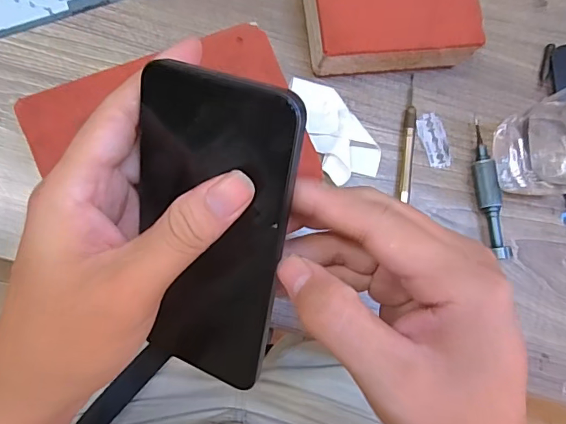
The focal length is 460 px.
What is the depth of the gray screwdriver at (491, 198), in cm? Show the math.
Edges: (474, 124), (504, 259)
Real size across the line of sight ≈ 10.2 cm
Size in the image = √((504 - 474)² + (259 - 124)²) = 138 px
Depth = focal length · real size / size in the image = 460 · 10.2 / 138 = 34.0 cm
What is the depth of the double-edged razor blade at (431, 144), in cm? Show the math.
Edges: (423, 113), (444, 169)
Real size across the line of sight ≈ 4.4 cm
Size in the image = √((444 - 423)² + (169 - 113)²) = 60 px
Depth = focal length · real size / size in the image = 460 · 4.4 / 60 = 33.7 cm
